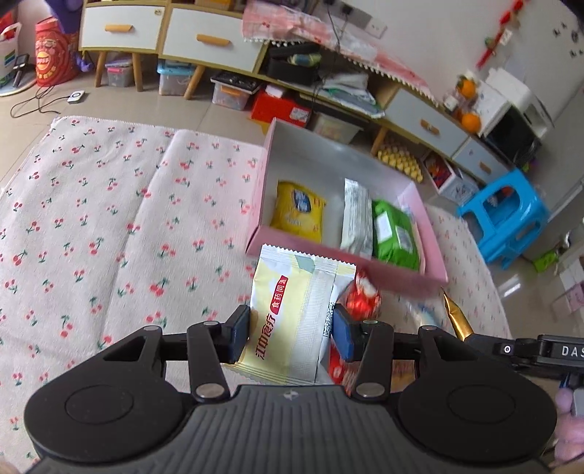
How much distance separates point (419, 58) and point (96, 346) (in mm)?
1507

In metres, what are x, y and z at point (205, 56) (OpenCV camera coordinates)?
(-0.305, -0.694, 0.772)

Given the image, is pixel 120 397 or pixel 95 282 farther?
pixel 95 282

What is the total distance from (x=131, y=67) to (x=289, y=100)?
682mm

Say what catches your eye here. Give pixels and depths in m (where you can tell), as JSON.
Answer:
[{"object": "box", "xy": [344, 256]}, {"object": "cloth", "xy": [110, 219], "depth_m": 0.219}, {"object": "pale yellow snack packet", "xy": [292, 317], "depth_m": 0.135}]

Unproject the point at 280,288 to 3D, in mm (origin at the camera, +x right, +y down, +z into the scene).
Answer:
(-5, 21, 142)

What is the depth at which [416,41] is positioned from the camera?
897 millimetres

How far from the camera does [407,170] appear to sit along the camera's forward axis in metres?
1.240

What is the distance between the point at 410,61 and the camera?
99.3cm

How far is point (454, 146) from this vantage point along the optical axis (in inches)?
43.00

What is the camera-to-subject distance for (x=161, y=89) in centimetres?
88.6

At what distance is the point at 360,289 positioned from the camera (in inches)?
10.34

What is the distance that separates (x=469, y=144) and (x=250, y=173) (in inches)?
50.22

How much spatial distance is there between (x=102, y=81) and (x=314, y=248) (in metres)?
1.233

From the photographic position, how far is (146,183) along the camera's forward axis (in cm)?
25.9

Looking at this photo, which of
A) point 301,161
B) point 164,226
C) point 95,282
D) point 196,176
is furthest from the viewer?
point 301,161

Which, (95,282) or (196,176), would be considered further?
(196,176)

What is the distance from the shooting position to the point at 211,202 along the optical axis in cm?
27.8
